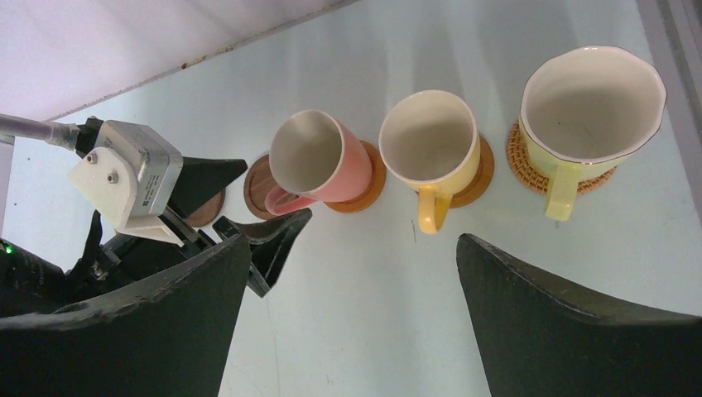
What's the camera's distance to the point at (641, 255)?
~307 millimeters
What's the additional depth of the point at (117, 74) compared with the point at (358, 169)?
~269 millimeters
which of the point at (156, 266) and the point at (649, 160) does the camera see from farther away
the point at (649, 160)
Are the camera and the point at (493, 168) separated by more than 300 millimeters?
yes
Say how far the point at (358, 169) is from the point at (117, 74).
~536 millimeters
